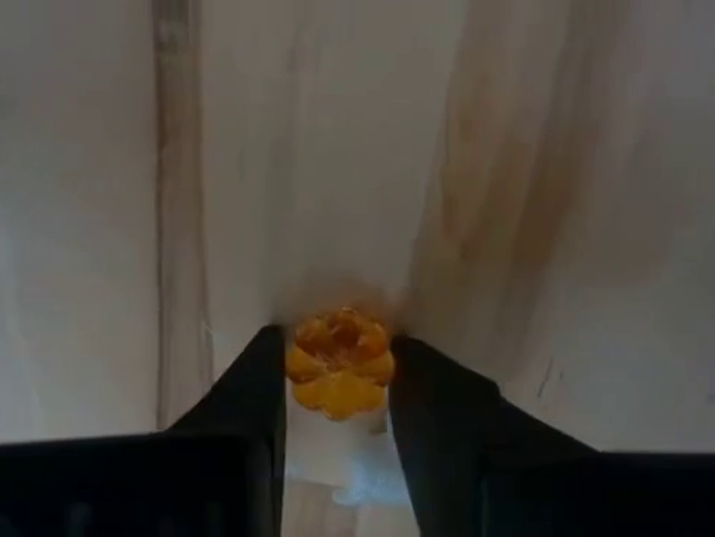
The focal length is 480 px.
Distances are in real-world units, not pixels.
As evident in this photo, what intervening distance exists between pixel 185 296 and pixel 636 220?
8.9 cm

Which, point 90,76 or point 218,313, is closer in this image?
point 90,76

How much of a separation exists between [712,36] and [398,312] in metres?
0.067

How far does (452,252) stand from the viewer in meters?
0.094

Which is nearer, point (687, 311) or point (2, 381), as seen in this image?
point (687, 311)

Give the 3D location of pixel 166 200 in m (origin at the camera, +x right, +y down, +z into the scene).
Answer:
(-0.038, -0.013, 0.093)

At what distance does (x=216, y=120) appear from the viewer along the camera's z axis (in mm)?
85

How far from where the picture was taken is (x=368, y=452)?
118 mm

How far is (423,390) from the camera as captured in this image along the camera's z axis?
8.2cm

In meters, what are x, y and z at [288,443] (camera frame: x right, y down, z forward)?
(-0.018, 0.044, 0.120)

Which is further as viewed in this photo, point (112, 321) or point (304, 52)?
point (112, 321)

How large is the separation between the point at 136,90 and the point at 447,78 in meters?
0.054

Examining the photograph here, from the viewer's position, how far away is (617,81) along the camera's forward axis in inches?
3.10

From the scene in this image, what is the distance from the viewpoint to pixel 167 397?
116 mm

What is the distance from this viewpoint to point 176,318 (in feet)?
0.345

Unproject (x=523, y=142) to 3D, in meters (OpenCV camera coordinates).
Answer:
(0.028, -0.021, 0.084)

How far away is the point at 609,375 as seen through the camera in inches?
4.06

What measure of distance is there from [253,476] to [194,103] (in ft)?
0.208

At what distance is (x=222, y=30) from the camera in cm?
7.9
